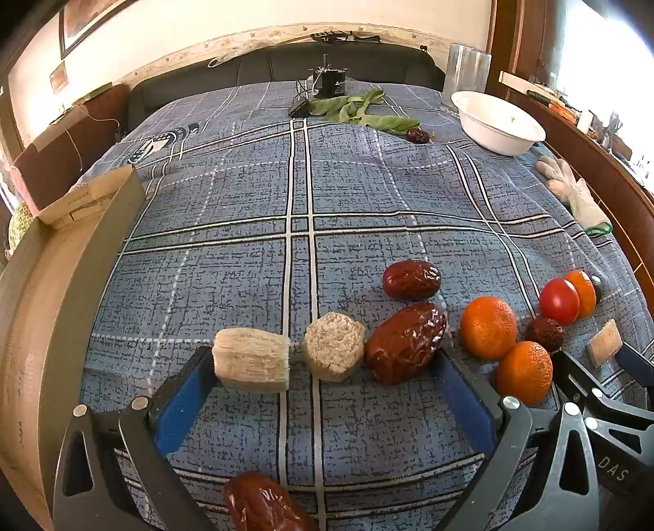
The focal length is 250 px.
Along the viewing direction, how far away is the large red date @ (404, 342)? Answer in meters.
Around 0.095 metres
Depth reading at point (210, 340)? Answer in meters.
Around 0.116 metres
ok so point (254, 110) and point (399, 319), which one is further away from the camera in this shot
Point (254, 110)
